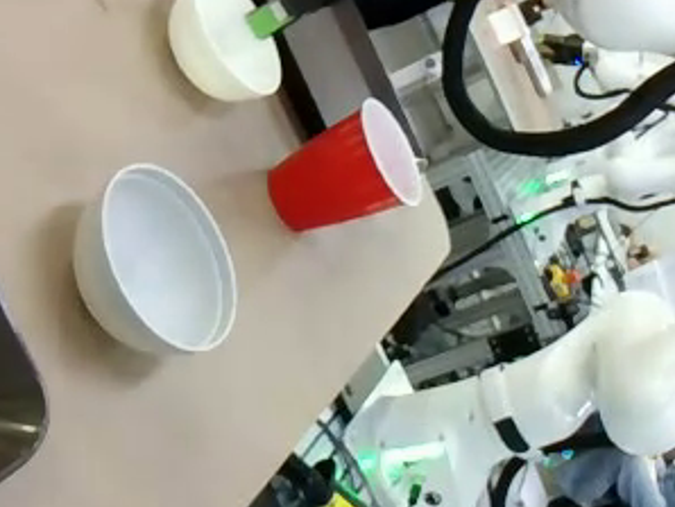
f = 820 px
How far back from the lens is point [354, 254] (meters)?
Approx. 0.819 m.
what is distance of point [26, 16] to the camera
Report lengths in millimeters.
Approx. 487 mm.
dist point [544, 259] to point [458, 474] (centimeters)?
Approx. 158.6 cm.
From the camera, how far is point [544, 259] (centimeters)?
Approx. 246.5 cm.
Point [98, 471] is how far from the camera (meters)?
Approx. 0.407 m.
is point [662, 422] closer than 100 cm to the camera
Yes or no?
Yes.
